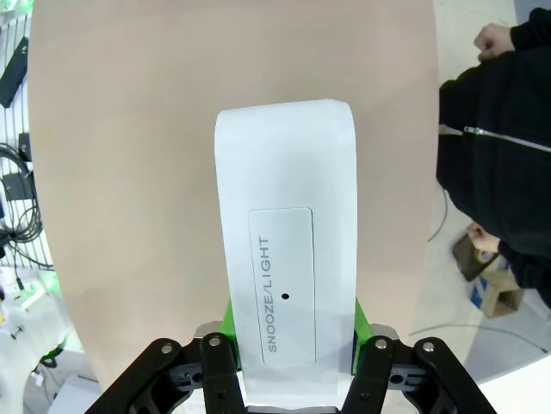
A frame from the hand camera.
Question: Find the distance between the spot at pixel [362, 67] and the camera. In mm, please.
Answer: Its depth is about 357 mm.

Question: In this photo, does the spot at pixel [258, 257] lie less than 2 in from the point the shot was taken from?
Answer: no

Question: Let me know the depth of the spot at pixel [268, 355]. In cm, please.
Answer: Estimated at 10.9 cm.

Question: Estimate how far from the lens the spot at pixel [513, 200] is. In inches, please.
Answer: 13.8 in.

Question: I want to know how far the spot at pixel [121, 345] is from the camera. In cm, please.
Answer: 47.6 cm from the camera.

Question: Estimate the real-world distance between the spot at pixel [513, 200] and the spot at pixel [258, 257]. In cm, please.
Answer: Around 42.4 cm, point to point.

